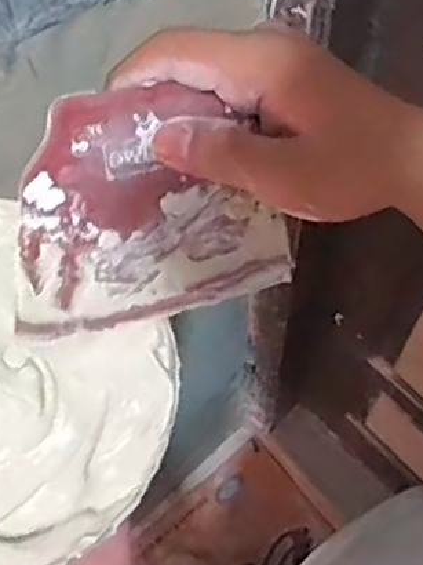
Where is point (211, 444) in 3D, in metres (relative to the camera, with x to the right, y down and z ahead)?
(0.001, 0.294, 1.469)

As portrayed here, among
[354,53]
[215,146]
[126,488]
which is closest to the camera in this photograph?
[215,146]

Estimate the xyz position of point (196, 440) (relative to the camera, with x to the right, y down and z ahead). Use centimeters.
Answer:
(-2.7, 28.7, 146.9)

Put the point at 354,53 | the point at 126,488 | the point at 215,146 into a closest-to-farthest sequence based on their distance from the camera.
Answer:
1. the point at 215,146
2. the point at 126,488
3. the point at 354,53

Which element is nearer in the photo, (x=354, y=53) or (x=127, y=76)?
(x=127, y=76)

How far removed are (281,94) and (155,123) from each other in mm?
51

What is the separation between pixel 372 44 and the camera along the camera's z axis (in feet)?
1.91

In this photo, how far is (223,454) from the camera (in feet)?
4.80

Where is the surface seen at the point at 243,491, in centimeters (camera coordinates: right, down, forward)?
(5.8, 37.1, 144.5)

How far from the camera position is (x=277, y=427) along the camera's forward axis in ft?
4.67

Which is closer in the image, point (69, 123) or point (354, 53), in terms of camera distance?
point (69, 123)

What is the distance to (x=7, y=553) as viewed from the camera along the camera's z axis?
0.32m

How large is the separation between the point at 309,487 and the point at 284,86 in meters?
1.22

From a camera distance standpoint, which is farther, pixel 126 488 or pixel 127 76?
pixel 126 488

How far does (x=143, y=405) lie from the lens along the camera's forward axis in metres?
0.34

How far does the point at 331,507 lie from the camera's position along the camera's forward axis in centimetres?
141.0

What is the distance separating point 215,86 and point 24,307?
11.8 cm

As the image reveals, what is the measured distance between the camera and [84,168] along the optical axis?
0.979 feet

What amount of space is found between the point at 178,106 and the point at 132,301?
86 mm

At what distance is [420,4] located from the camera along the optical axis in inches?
21.22

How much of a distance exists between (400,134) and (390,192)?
0.03 meters

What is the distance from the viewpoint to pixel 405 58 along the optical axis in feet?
1.89

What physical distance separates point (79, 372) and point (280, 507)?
1172 mm
